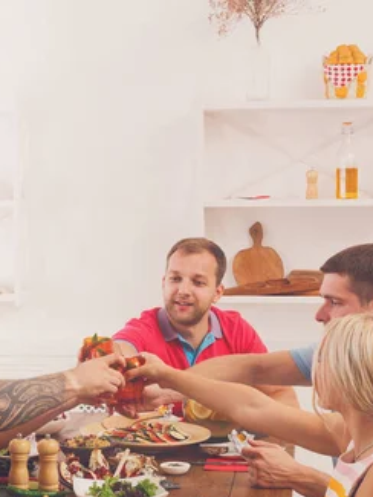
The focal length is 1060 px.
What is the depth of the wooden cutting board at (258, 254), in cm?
410.5
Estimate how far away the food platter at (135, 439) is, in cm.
277.1
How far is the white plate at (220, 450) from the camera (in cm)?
269.3
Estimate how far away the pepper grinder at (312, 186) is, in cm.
396.7
